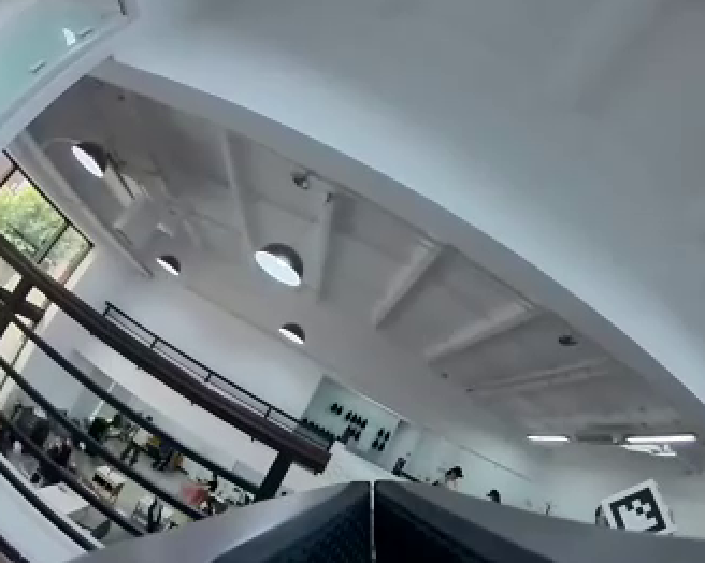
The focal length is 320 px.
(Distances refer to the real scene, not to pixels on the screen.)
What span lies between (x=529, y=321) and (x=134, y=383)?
7601mm

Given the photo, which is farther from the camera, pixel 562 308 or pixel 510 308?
pixel 510 308

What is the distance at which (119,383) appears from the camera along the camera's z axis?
5.99 metres

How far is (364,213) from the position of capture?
14.152 feet

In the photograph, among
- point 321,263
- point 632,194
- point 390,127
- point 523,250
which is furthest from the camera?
point 321,263

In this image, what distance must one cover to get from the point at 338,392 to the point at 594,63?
658.5 centimetres

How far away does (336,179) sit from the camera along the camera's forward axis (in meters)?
1.65

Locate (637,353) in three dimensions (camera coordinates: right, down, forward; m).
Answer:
(1.585, 0.356, 1.415)

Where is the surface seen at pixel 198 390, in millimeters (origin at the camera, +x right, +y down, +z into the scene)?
(-546, 371, 1049)

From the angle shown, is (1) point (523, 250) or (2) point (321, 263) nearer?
(1) point (523, 250)

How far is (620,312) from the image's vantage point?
4.720ft

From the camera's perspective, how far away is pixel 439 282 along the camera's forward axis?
473.1cm

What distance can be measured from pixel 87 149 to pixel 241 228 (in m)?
2.75

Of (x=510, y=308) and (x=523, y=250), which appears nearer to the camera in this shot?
(x=523, y=250)

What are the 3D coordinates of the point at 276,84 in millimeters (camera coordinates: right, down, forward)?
(-415, -1076, 1657)

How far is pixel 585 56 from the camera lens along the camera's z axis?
1.75 meters

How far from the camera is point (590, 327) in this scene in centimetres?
150.0

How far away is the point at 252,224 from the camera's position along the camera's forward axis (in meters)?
5.53

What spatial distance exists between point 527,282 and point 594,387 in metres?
4.42

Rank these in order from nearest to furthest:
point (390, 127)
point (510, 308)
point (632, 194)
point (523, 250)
point (523, 250) < point (390, 127) < point (632, 194) < point (510, 308)

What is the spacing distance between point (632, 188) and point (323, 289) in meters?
5.36

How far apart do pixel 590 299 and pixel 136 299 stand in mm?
7717

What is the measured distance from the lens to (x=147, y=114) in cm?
395.9
